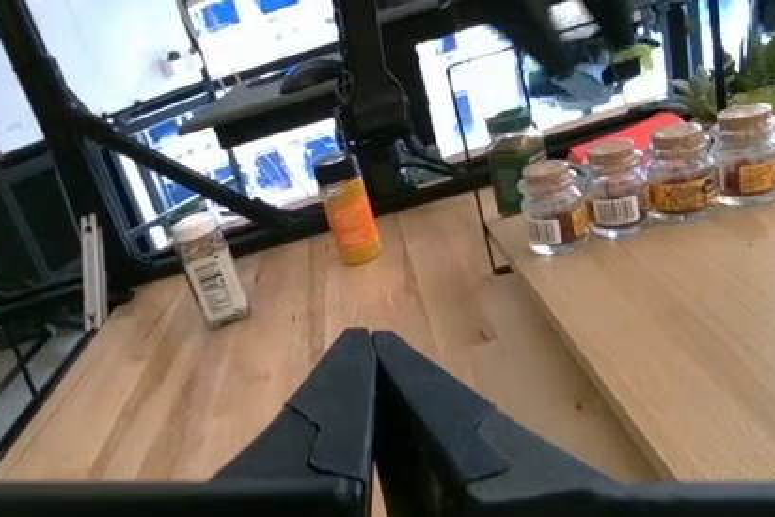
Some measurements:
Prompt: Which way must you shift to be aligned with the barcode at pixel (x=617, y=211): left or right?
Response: right

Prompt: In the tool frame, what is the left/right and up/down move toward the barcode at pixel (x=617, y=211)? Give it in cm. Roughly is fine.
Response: right: 20 centimetres, down: 7 centimetres

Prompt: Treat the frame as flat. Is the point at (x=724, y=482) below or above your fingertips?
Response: below

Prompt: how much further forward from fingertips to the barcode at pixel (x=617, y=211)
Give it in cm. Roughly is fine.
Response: 30 centimetres

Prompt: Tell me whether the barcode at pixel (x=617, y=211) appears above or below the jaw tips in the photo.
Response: above

